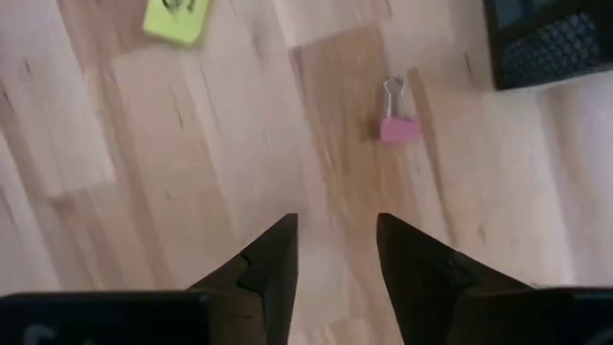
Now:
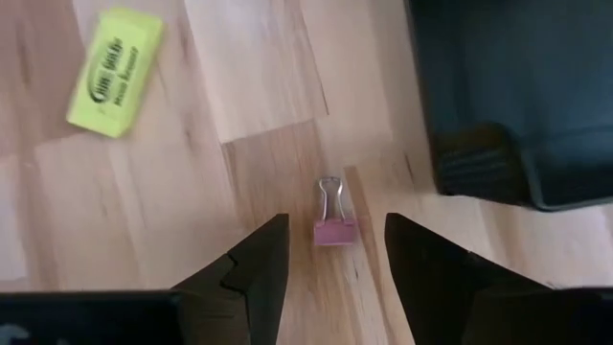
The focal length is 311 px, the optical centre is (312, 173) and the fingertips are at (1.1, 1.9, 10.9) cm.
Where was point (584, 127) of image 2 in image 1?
out of view
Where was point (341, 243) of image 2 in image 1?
[403, 138]
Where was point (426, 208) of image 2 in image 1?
[484, 105]
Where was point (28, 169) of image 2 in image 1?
[107, 82]
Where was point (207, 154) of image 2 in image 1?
[275, 59]
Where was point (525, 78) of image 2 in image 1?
out of view
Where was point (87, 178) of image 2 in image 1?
[163, 90]
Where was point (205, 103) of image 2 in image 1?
[271, 8]
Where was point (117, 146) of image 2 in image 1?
[189, 55]
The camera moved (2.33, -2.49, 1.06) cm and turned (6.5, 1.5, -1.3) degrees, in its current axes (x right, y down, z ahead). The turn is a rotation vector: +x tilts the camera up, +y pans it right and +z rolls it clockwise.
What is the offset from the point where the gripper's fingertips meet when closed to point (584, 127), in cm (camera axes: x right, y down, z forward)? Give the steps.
Same point in image 1: out of view, so can't triangulate
Estimated depth: about 11.5 cm
Right of the camera = (x - centre x) * depth / focal length = (584 - 312) * 11.5 / 311 = 10.1 cm
Down from the camera = (y - centre y) * depth / focal length = (127 - 173) * 11.5 / 311 = -1.7 cm
Offset = (right, down, depth) - fingertips = (10.1, -1.7, 11.5) - (1.1, 1.9, 10.9) = (9.0, -3.6, 0.6) cm
If I closed now, would that point be between the fingertips? no
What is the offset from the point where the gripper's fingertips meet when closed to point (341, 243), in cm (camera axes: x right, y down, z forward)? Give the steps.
Same point in image 1: (403, 138)
Lens distortion: small
Corrected for the turn = (403, 138) rotated by (-6.5, -1.5, 1.3) degrees = (394, 176)
Disparity in y = 176 - 243 = -67 px
Pixels from centre = 176 - 173 = 3 px
Depth = (focal length * move down - pixels from centre * move ahead) / disparity = (311 * (-2.49) - 3 * 1.06) / (-67) = (-774.39 - 3.18) / (-67) = -777.57 / (-67) = 11.6 cm
Right of the camera = (x - centre x) * depth / focal length = (341 - 312) * 11.6 / 311 = 1.1 cm
Down from the camera = (y - centre y) * depth / focal length = (243 - 173) * 11.6 / 311 = 2.6 cm
Offset = (right, down, depth) - fingertips = (1.1, 2.6, 11.6) - (1.1, 1.9, 10.9) = (0.0, 0.7, 0.7) cm
If I closed now, would that point be between the fingertips? yes
